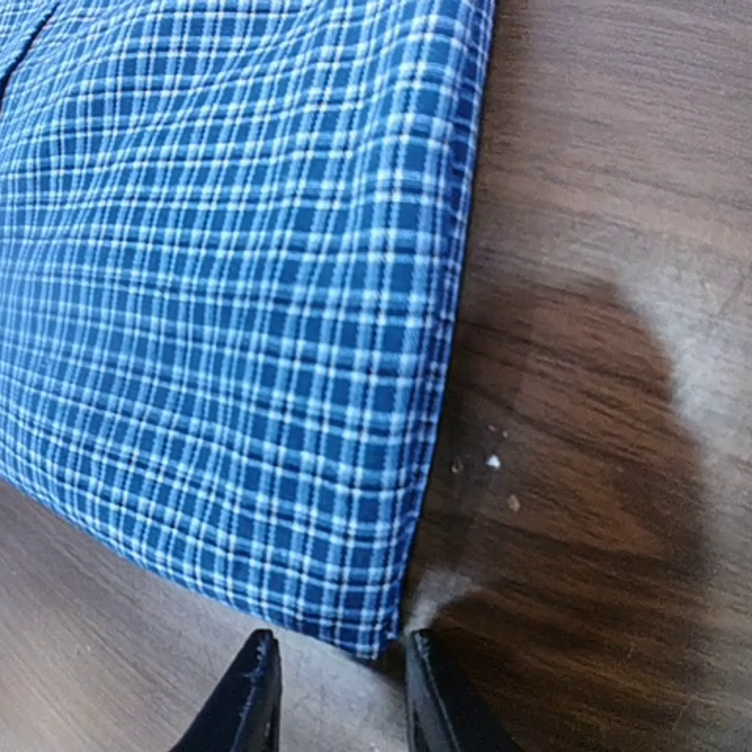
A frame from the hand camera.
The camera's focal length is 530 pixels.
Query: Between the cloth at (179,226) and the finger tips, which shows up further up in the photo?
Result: The cloth at (179,226).
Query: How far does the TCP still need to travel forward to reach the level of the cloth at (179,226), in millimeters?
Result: Around 45 mm.
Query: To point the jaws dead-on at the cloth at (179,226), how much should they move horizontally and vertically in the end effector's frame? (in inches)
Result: Left: 1.3 in; up: 2.9 in.
